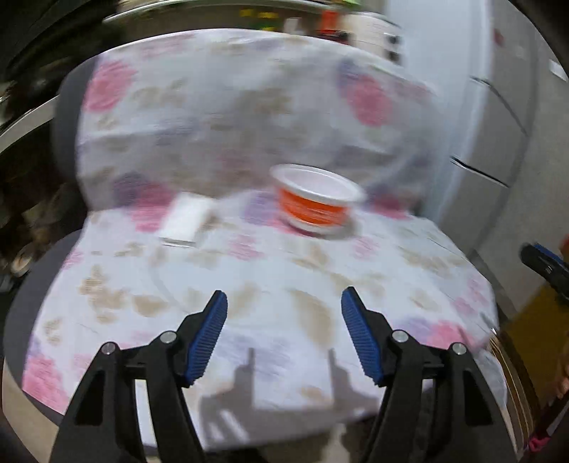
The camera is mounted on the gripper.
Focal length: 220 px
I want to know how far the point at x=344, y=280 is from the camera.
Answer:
0.273 m
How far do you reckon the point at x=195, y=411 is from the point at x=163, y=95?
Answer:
0.407 m
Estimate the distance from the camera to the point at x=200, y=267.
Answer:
0.261 m
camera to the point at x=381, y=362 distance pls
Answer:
0.063 m
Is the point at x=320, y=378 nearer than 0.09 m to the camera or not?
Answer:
No
